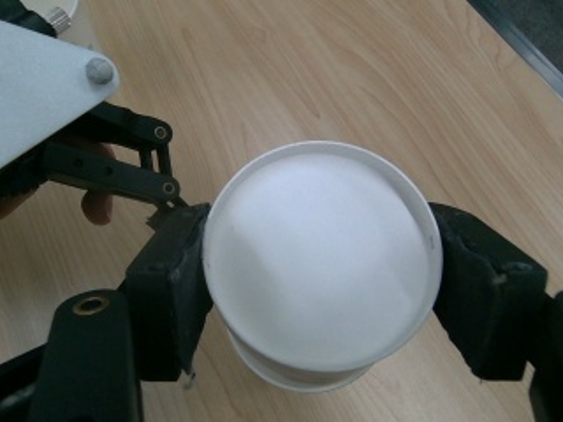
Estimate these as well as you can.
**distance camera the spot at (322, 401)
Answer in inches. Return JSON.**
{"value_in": 9.4}

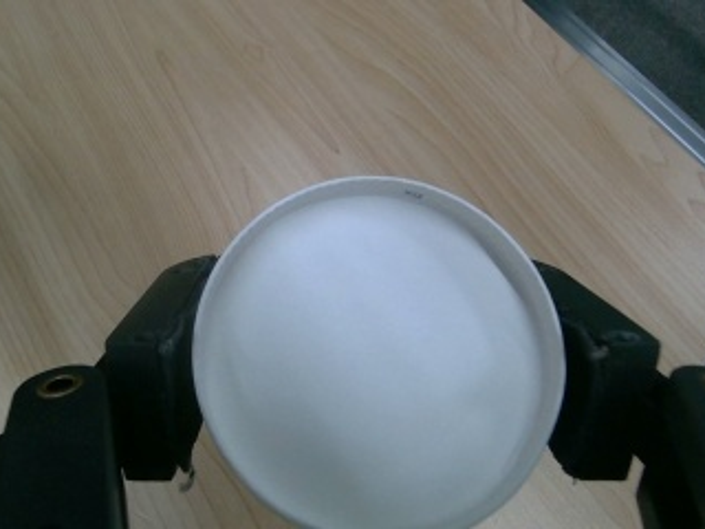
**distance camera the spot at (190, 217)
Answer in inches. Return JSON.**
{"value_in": 11.4}

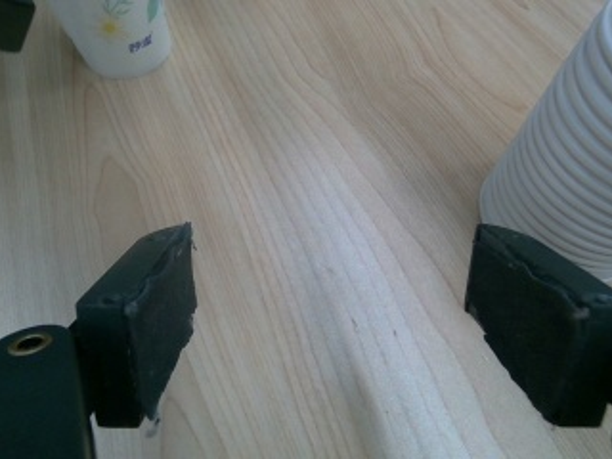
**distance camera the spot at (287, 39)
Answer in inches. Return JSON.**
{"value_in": 10.3}

